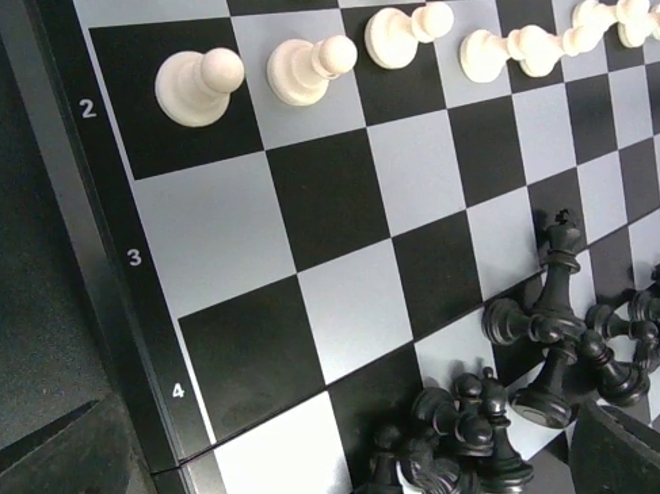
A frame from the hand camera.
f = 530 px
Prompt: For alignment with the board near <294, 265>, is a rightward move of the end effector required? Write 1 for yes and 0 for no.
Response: 0

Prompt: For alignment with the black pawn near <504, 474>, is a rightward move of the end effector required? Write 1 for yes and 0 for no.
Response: 1

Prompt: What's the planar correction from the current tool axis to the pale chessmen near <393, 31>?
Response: right: 10 millimetres and up: 62 millimetres

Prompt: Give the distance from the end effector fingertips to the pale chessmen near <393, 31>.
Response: 101 millimetres

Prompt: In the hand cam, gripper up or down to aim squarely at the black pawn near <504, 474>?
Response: down

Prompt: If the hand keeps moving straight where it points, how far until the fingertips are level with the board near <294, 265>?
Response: 47 millimetres

